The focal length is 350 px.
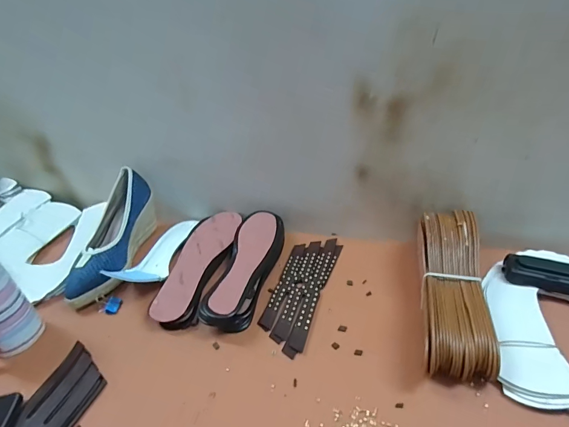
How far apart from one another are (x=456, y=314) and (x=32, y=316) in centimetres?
56.6

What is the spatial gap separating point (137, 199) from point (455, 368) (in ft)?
1.786

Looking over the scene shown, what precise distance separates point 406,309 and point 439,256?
9.0 centimetres

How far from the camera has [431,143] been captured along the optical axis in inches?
20.28

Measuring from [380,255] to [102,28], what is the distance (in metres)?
0.795

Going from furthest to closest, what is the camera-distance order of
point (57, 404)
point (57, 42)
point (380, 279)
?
point (57, 42) → point (380, 279) → point (57, 404)

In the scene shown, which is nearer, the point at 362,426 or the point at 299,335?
the point at 362,426

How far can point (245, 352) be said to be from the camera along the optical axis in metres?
0.459

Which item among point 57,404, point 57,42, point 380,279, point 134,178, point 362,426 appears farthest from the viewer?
point 57,42

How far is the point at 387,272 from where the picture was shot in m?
0.545

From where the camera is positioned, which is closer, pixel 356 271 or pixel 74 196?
pixel 356 271

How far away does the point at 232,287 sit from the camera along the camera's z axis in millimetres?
486

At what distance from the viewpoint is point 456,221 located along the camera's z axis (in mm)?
499

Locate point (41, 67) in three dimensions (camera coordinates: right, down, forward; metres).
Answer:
(-0.503, -0.303, 0.743)

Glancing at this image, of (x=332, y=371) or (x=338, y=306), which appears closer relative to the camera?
(x=332, y=371)

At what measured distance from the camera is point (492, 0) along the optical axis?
56.1 centimetres

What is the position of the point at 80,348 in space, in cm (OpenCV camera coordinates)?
(-27.3, 18.1, 47.8)

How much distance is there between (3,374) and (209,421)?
0.968 ft

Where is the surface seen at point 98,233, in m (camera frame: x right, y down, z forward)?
(-0.318, 0.034, 0.612)

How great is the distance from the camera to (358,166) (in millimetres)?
554

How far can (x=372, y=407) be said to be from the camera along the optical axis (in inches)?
15.14

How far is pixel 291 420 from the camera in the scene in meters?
0.383

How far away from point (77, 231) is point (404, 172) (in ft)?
2.027
